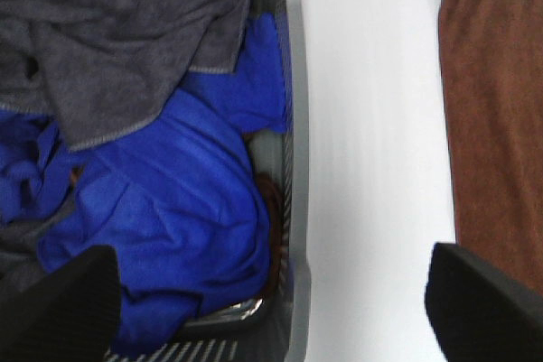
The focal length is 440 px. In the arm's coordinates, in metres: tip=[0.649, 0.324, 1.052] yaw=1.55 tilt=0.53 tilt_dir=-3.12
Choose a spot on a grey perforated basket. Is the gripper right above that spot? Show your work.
Grey perforated basket: pixel (245, 349)
Where the gripper would land: (272, 245)
Error right in the picture ≈ -0.019 m
Error up in the picture ≈ -0.072 m
Picture right, in the arm's axes = (cos(yaw), sin(yaw)) = (cos(1.55), sin(1.55)) = (0.021, 1.000)
Picture up, in the arm's axes = (-sin(yaw), cos(yaw)) = (-1.000, 0.021)
Move = error right × picture right + error up × picture up = -0.019 × (0.021, 1.000) + (-0.072) × (-1.000, 0.021) = (0.072, -0.021) m
Goal = tip + move = (0.649, 0.324) + (0.072, -0.021) = (0.721, 0.303) m
Length of the move = √(0.072² + (-0.021)²) = 0.075 m
Lined up (within 0.02 m)? 0.075 ≥ 0.02, so no
